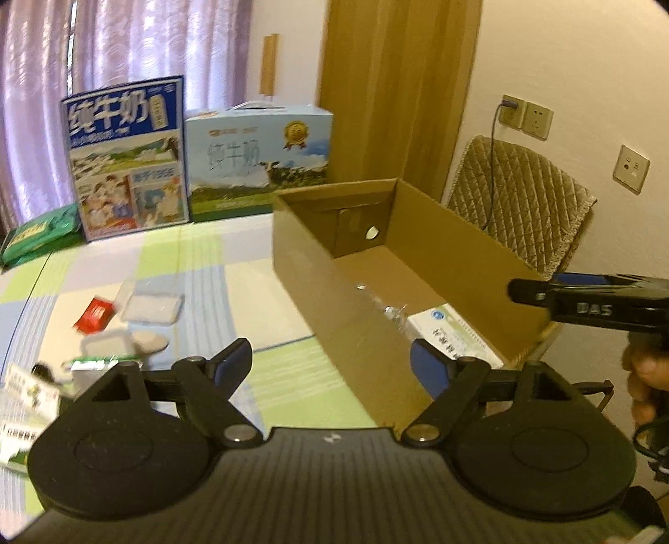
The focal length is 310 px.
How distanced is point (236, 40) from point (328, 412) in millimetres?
1439

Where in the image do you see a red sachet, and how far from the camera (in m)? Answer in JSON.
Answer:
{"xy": [94, 314], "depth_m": 0.318}

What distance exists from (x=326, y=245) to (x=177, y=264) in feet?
0.785

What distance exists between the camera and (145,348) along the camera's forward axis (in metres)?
0.308

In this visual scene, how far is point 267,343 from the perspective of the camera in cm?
35.8

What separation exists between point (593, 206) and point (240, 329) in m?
0.804

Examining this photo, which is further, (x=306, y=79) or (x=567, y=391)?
(x=306, y=79)

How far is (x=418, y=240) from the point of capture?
47.7cm

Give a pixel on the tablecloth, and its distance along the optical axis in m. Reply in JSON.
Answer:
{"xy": [200, 268], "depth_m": 0.452}

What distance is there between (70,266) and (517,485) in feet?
2.002

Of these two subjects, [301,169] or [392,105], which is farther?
[392,105]

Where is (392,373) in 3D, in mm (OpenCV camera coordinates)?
(48, 84, 235)

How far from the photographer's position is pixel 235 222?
57.1 cm

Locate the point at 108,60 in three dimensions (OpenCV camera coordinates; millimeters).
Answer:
(-962, -892, 851)

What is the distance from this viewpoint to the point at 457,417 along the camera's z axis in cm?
6.5

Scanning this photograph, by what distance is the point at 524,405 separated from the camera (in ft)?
0.202

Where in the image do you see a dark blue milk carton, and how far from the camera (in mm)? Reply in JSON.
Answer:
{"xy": [125, 157], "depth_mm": 419}

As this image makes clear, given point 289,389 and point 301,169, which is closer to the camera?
point 289,389

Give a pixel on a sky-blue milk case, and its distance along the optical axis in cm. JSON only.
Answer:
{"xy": [259, 157], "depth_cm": 53.1}

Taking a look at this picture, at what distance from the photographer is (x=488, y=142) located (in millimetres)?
752

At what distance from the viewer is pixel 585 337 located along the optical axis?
0.615 m
